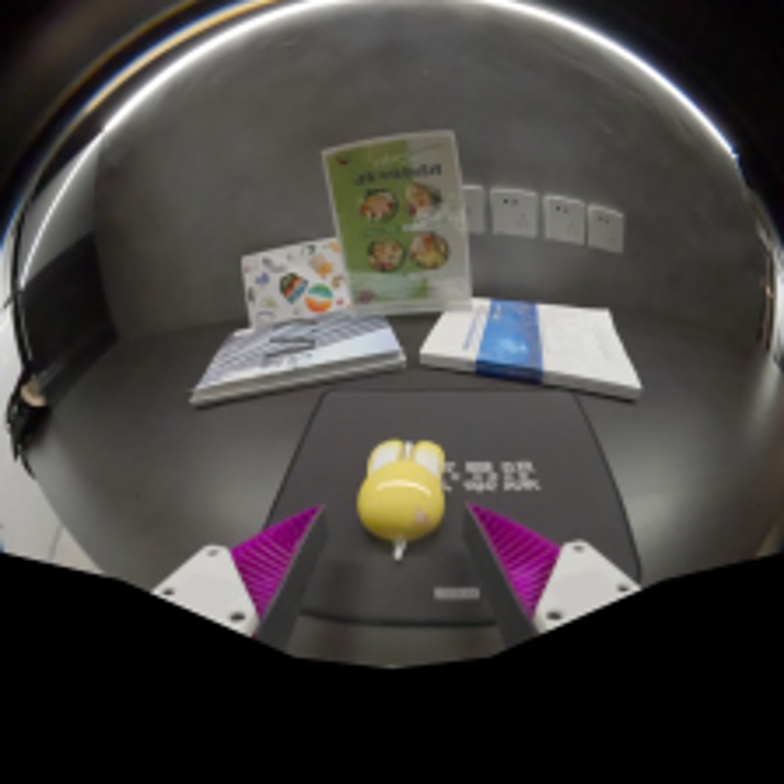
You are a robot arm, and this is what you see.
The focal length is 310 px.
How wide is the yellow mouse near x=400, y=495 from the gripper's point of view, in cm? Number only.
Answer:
5.5
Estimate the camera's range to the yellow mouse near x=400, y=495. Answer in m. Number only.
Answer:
0.184
